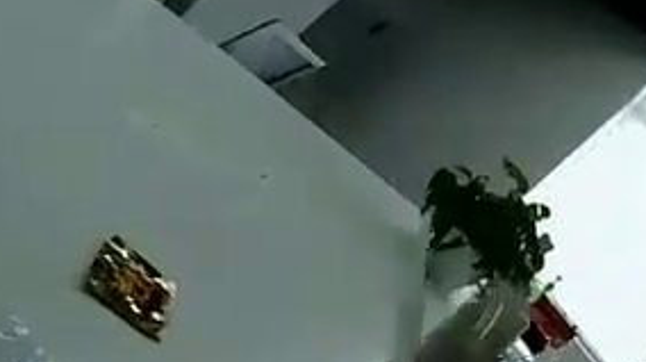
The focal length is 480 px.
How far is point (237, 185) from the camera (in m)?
0.56
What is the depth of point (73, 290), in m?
0.23
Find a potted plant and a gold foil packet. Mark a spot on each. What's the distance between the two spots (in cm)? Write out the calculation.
Potted plant: pixel (483, 224), depth ≈ 107.7 cm
Gold foil packet: pixel (123, 281), depth ≈ 27.7 cm
Difference in the image plane ≈ 37.7 cm
Depth difference = 107.7 − 27.7 = 80.0 cm
Straight-line distance = √(difference in the image plane² + depth difference²) = √(37.7² + 80.0²) = 88.4 cm
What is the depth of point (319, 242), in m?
0.67
